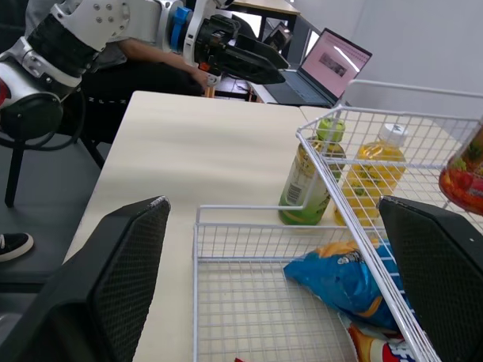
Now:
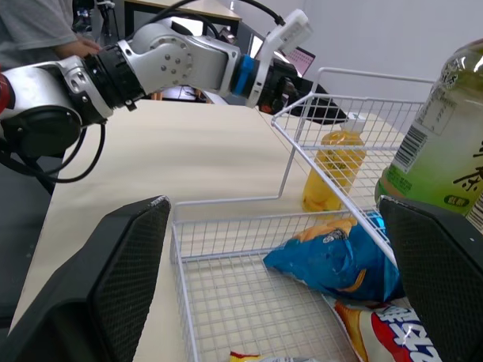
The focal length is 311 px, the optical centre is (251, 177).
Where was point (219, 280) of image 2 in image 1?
[237, 284]
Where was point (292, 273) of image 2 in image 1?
[309, 287]
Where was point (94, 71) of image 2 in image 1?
moved
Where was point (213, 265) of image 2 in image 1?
[233, 268]
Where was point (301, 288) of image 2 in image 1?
[318, 303]
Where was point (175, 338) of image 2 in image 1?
[186, 336]
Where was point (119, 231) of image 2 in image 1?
on the gripper
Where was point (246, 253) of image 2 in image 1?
[267, 259]
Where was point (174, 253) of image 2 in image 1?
[194, 252]
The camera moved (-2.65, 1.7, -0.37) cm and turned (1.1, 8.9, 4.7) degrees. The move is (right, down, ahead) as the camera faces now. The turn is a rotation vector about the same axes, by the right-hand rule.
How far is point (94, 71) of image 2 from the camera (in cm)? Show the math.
Same point in image 1: it moved, so can't triangulate
Depth ≈ 32.0 cm
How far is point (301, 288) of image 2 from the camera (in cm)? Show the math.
Same point in image 1: (318, 303)
Lens distortion: small
With the camera's turn undone = (318, 303) rotated by (-1.1, -8.9, -4.7) degrees = (279, 303)
Disparity in x = 279 - 301 = -22 px
Pixels from centre = 279 - 251 = 28 px
Depth = (focal length · move right - pixels from centre · move ahead) / disparity = (311 · (-2.65) - 28 · (-0.37)) / (-22) = (-824.15 - (-10.36)) / (-22) = -813.79 / (-22) = 37.0 cm
